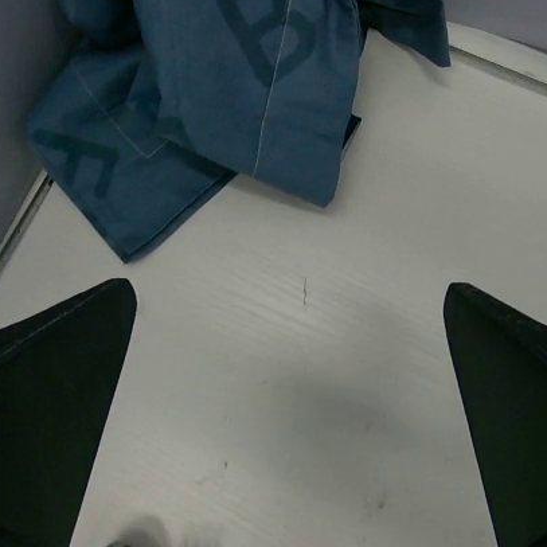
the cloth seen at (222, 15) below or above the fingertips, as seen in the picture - above
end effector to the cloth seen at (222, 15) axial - 0.20 meters
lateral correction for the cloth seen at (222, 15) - left
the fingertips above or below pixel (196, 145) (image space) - below
